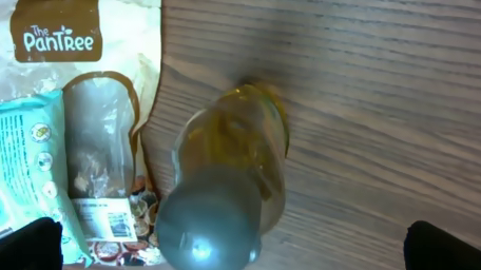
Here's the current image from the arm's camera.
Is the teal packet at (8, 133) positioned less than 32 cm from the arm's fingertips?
Yes.
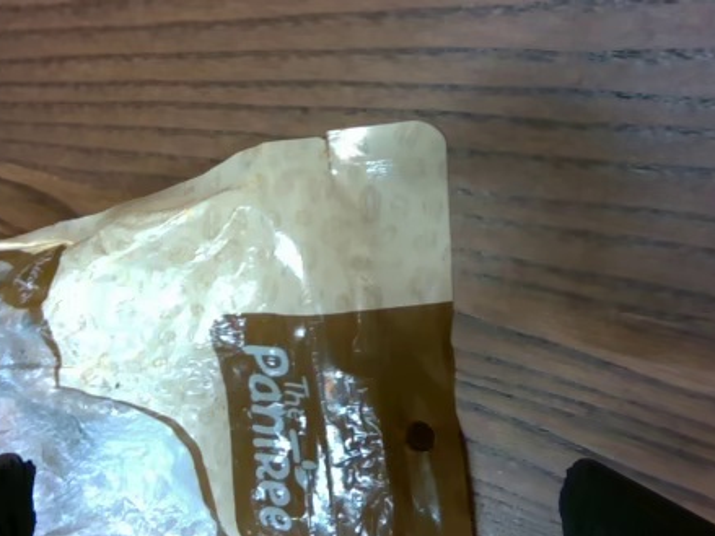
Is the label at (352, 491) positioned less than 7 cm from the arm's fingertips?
Yes.
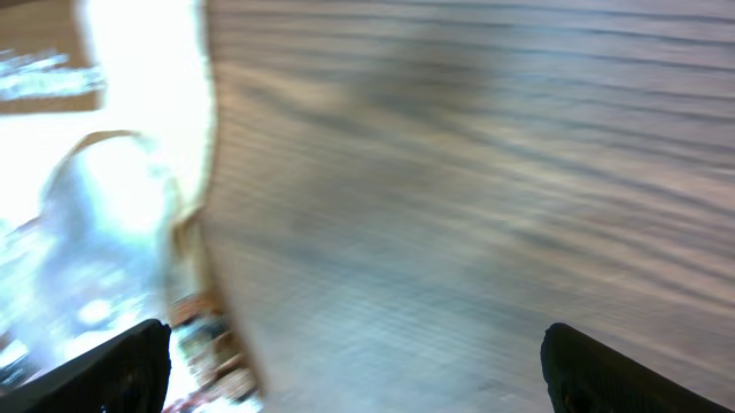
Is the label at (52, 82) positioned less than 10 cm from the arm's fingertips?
No.
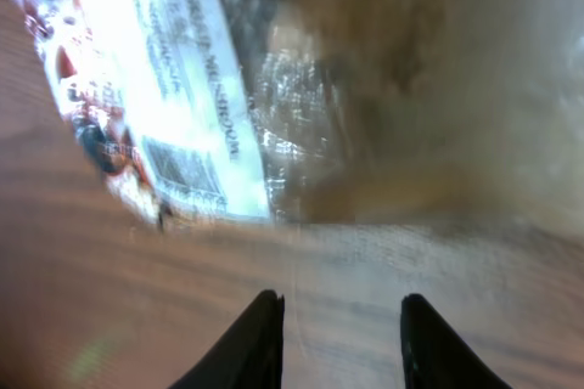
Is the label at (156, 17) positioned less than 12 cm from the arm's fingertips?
Yes.
